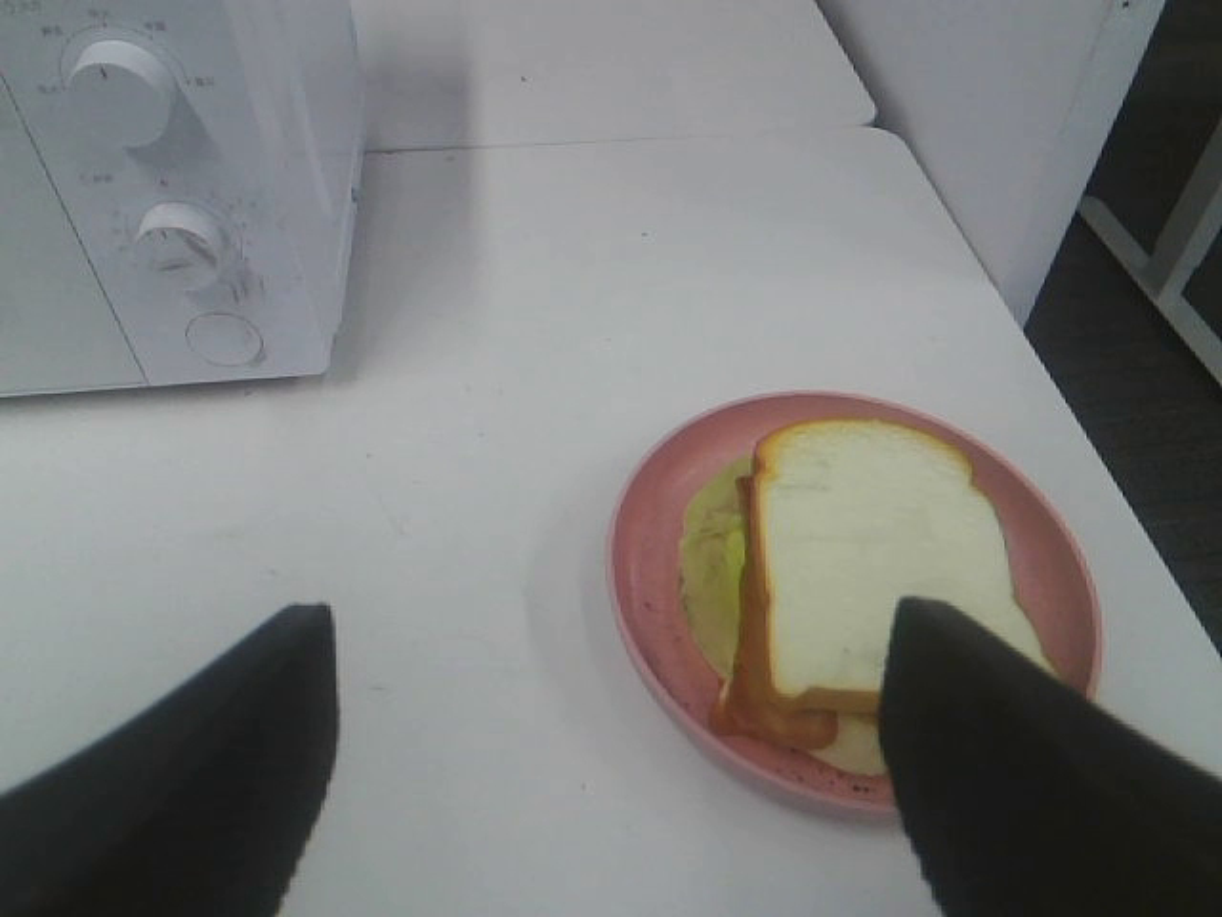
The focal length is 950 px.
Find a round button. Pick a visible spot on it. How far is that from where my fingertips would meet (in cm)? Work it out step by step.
Where the fingertips would meet: at (612, 669), depth: about 12.0 cm
Round button: at (121, 86), depth: about 37.1 cm
Forward = object depth - fingertip depth = 37.1 - 12.0 = 25.1 cm
Right of the fingertips: about -18.8 cm
Down from the fingertips: about -16.0 cm
Total distance = sqrt(forward^2 + right^2 + down^2) = sqrt(25.1^2 + (-18.8)^2 + (-16.0)^2) = 35.2 cm
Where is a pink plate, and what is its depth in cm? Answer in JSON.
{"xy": [1054, 587], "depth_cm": 42.2}
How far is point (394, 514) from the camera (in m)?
0.47
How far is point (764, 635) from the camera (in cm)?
36.6
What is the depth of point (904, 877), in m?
0.36
